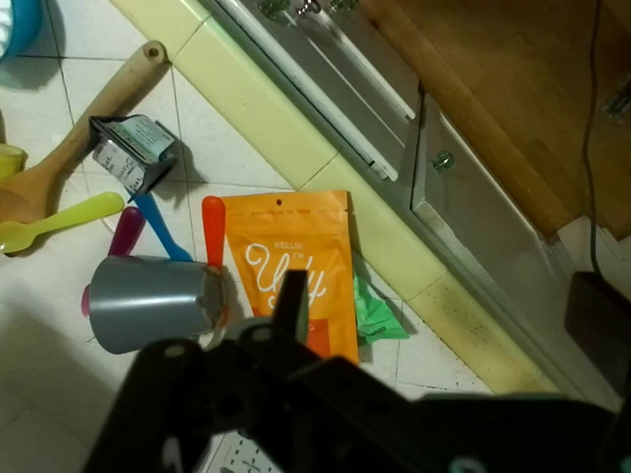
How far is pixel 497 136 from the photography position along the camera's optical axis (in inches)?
48.10

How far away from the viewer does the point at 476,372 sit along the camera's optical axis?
482 mm

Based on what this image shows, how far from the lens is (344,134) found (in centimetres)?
51.5

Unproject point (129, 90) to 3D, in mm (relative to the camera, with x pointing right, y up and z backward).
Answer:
(-161, 126, -431)

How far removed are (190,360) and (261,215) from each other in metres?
0.355

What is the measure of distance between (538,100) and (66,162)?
3.549ft

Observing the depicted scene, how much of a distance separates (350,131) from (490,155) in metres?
0.850

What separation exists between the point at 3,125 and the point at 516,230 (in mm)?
894

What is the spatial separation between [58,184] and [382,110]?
1.346 ft

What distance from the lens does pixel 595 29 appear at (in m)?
1.072

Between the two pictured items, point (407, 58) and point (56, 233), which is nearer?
point (56, 233)

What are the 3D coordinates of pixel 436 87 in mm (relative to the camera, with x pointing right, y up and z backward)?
(307, 377, -1203)

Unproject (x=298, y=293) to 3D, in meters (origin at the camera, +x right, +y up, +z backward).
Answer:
(-0.005, -0.017, -0.140)

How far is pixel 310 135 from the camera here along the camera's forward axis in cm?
41.9

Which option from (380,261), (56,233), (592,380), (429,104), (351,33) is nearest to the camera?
(380,261)

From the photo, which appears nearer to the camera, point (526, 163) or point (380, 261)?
point (380, 261)

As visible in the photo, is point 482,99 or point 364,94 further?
point 482,99

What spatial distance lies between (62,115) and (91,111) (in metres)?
0.046

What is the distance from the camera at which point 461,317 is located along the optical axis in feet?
1.513

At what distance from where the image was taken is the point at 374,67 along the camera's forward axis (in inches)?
30.48

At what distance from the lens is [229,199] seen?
466mm

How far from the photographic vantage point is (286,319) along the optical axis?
0.128m

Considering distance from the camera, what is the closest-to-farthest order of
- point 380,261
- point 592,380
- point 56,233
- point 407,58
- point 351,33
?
point 380,261, point 56,233, point 592,380, point 351,33, point 407,58
